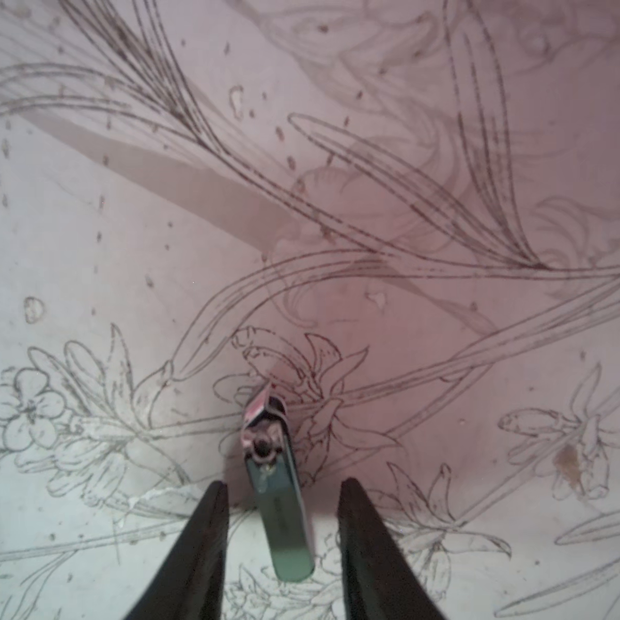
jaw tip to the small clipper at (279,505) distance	0.6 centimeters
